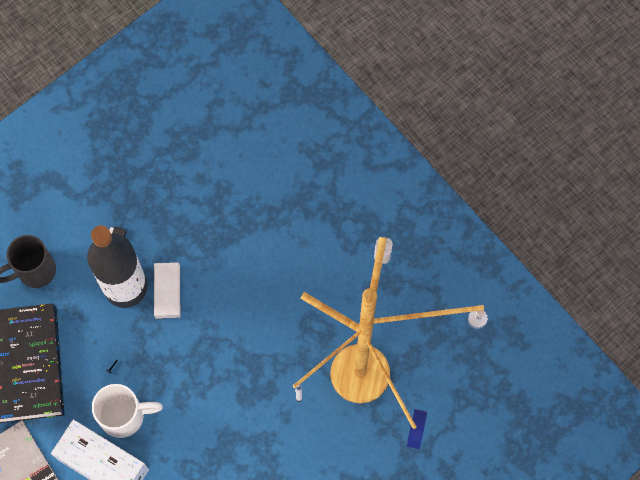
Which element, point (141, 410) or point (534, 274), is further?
point (534, 274)

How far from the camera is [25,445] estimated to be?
246.9cm

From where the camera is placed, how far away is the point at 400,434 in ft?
8.155

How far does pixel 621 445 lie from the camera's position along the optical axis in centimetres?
248.0

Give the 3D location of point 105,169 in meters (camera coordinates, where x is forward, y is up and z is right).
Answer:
(2.624, 0.124, -0.379)

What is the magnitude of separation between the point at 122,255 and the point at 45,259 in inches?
7.60

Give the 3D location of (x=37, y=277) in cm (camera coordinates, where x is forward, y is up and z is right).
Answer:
(250.5, -6.3, -47.6)

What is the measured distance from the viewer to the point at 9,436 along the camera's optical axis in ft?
8.114

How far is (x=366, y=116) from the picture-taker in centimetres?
265.3

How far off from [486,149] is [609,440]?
112.3 centimetres

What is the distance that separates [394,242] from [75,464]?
2.171 feet

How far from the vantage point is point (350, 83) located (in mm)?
2672

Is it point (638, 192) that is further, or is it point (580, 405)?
point (638, 192)

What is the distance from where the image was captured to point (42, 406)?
8.087 feet

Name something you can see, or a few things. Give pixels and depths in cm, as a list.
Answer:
- mug (120,410): 249.4 cm

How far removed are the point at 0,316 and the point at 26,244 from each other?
0.424 feet

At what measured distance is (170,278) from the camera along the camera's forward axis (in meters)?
2.543

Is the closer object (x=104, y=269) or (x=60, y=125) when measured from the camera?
(x=104, y=269)
